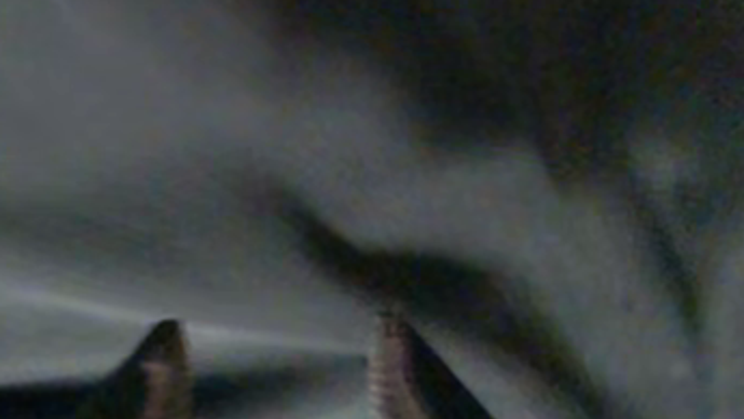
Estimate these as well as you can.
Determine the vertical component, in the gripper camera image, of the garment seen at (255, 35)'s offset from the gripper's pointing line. In the end effector frame, the vertical misalignment between the approach axis and the garment seen at (255, 35) is 29 mm up.
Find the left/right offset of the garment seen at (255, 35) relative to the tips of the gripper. The left/right gap between the gripper fingers and the garment seen at (255, 35) measures 4 mm left.
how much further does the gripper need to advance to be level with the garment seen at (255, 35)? The forward distance from the fingertips along the tool axis to the garment seen at (255, 35) is 59 mm.
